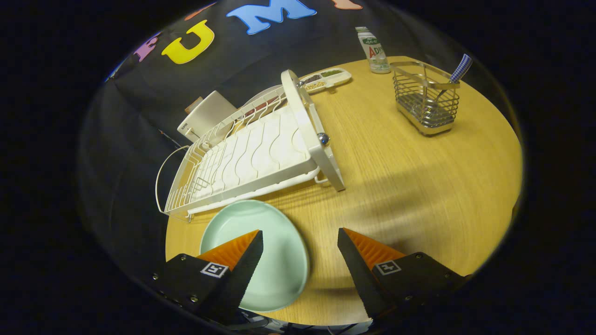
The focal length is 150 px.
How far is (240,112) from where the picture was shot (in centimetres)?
30.5

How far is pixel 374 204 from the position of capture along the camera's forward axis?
154 millimetres

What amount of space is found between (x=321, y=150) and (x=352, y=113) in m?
0.197

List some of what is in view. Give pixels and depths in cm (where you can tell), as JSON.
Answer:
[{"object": "wire basket", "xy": [426, 100]}, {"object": "small drink bottle", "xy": [375, 50]}, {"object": "wooden table", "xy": [419, 186], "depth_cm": 13.6}, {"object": "spoon", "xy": [454, 74]}, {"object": "pale green plate", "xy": [274, 251], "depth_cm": 16.5}, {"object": "white box", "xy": [207, 116], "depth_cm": 35.3}]

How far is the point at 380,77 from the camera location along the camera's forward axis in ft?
0.955

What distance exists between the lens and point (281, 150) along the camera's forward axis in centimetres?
27.2

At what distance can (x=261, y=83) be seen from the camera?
1.876 ft

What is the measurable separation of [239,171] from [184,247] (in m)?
0.284

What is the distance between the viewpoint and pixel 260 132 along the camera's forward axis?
0.337 metres

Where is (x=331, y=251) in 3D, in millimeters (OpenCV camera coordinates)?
(32, 97, 144)

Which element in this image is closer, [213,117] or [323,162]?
[323,162]

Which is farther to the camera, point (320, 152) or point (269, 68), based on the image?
point (269, 68)

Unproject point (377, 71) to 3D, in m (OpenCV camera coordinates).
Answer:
(0.212, -0.327, 0.292)

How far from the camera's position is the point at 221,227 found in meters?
0.226

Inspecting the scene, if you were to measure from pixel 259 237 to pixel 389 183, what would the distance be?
0.518 feet

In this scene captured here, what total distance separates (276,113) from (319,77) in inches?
8.52

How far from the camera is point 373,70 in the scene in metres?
0.300

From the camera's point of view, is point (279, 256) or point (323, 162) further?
point (279, 256)
